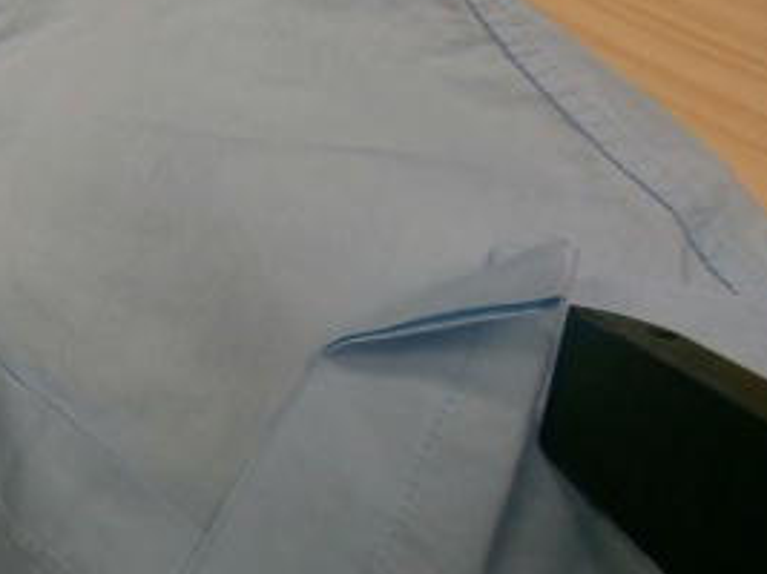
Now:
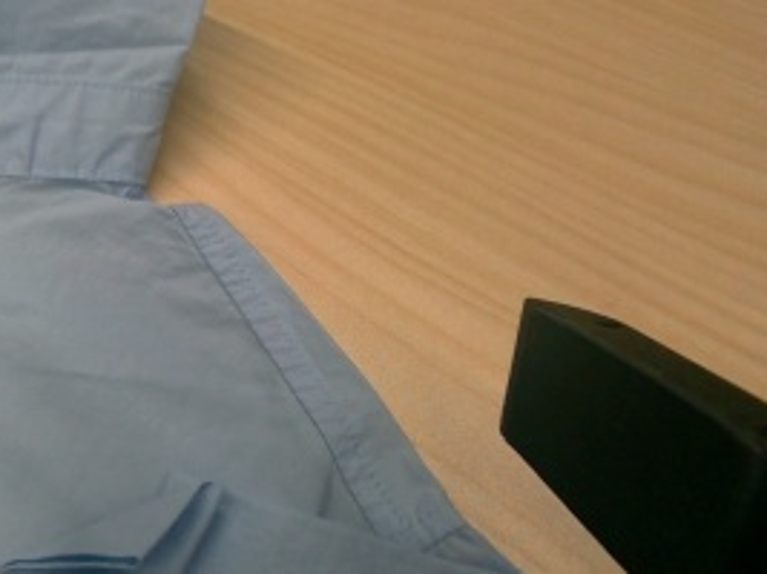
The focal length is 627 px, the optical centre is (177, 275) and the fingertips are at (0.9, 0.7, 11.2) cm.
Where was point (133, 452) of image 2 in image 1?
[445, 230]
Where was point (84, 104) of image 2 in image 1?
out of view
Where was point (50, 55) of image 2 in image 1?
out of view
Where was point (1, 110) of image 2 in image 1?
out of view
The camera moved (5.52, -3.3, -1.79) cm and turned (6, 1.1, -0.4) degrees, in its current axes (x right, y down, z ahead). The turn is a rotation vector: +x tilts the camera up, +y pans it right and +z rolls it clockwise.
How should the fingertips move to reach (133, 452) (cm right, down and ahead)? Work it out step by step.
Match in image 1: (445, 230)
Lens distortion: small
With the camera's turn undone = (445, 230) rotated by (-6, -1.1, 0.4) degrees = (430, 298)
Disparity in x = 430 − 133 = 297 px
Pixels from centre = 430 − 177 = 253 px
Depth = (focal length × move right − pixels from centre × move ahead) ÷ disparity = (627 × 5.52 − 253 × (-1.79)) ÷ 297 = (3461.04 − (-452.87)) ÷ 297 = 3913.91 ÷ 297 = 13.2 cm
Right of the camera = (x − centre x) × depth ÷ focal length = (133 − 177) × 13.2 ÷ 627 = -0.9 cm
Down from the camera = (y − centre y) × depth ÷ focal length = (452 − 275) × 13.2 ÷ 627 = 3.7 cm
From the fingertips = (right, down, depth) − fingertips = (-0.9, 3.7, 13.2) − (0.9, 0.7, 11.2) = (-1.8, 3.0, 2.0) cm
If I closed now, would that point be between the fingertips? no
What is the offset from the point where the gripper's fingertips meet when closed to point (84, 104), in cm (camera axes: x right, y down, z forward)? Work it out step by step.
Match in image 1: out of view, so can't triangulate
Estimated depth ≈ 16.4 cm
Right of the camera = (x − centre x) × depth ÷ focal length = (84 − 177) × 16.4 ÷ 627 = -2.4 cm
Down from the camera = (y − centre y) × depth ÷ focal length = (104 − 275) × 16.4 ÷ 627 = -4.5 cm
From the fingertips = (right, down, depth) − fingertips = (-2.4, -4.5, 16.4) − (0.9, 0.7, 11.2) = (-3.3, -5.2, 5.2) cm
If I closed now, would that point be between the fingertips? no
